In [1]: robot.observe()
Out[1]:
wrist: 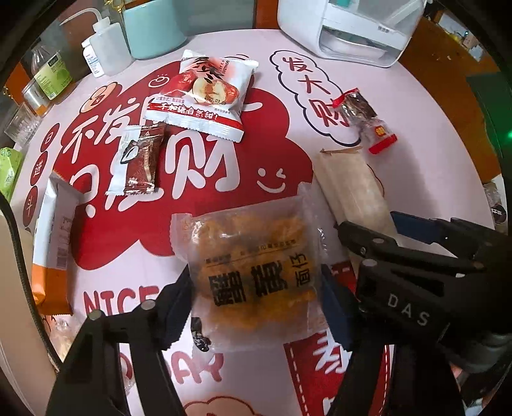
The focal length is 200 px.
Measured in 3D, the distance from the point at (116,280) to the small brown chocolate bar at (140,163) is 10.4 cm.
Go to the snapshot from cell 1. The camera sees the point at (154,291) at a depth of 13.2 cm.
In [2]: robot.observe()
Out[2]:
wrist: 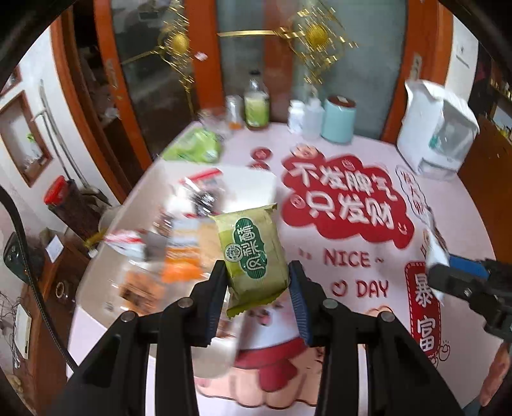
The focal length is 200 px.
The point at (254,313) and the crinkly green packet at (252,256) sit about 19.4 cm from each other.
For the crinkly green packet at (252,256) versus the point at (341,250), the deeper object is the point at (341,250).
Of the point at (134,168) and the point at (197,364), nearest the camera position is the point at (197,364).
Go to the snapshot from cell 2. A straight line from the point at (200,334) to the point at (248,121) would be 60.7 cm long.
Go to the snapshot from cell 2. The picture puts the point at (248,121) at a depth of 56.6 cm.
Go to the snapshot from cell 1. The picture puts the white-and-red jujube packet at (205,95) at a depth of 14.7 cm.
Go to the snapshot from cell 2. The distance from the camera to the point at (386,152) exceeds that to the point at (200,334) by 46.8 cm.
